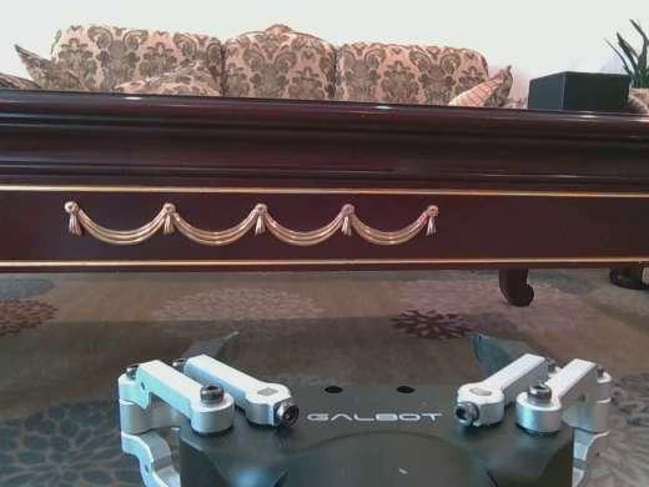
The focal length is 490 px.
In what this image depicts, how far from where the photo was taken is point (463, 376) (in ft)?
3.278

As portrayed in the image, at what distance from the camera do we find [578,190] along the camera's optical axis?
64.3cm

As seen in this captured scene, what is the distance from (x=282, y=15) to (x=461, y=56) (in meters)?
0.936

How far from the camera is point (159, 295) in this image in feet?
4.834

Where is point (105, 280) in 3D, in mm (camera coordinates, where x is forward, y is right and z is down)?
(1600, -710, 120)

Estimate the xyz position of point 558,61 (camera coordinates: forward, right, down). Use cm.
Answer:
(270.2, 132.3, -102.8)

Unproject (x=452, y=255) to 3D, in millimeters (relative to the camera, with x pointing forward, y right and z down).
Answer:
(647, 170, 16)

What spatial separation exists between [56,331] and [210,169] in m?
0.844

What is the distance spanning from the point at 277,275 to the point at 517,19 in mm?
2032

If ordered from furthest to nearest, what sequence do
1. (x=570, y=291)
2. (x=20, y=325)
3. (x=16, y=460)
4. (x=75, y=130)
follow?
(x=570, y=291) > (x=20, y=325) > (x=16, y=460) > (x=75, y=130)

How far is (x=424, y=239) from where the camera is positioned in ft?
2.091

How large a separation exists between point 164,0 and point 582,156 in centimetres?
240.1

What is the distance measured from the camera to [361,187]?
0.610m

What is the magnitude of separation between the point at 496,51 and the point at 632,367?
2.103 m

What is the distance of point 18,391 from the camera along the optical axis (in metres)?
0.908

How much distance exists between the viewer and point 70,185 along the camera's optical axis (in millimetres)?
574

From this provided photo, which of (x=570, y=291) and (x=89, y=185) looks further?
(x=570, y=291)

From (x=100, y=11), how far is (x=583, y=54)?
260.2 cm

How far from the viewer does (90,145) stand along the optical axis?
558 millimetres

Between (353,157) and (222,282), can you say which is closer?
(353,157)

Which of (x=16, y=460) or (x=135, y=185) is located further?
(x=16, y=460)

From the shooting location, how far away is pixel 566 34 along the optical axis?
267.7 centimetres

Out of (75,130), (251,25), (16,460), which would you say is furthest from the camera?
(251,25)
